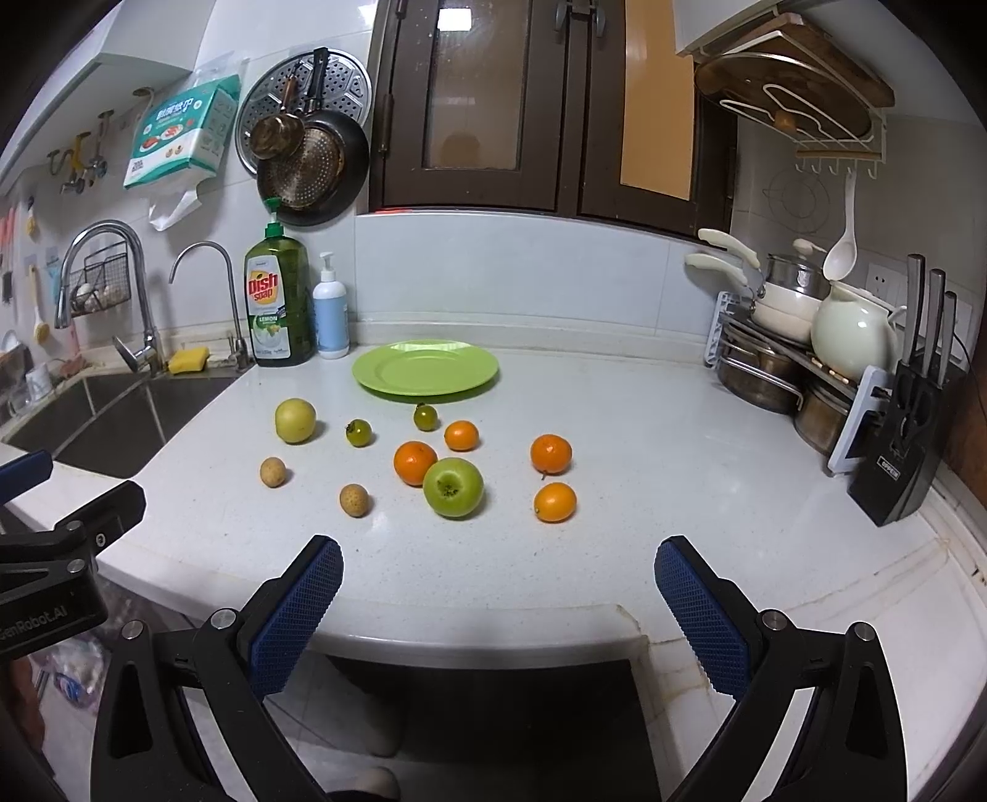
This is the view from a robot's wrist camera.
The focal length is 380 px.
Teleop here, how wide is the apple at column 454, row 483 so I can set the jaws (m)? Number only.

0.048

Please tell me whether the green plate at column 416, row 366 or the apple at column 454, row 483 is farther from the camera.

green plate

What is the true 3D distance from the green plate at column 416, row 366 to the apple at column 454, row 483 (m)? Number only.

0.333

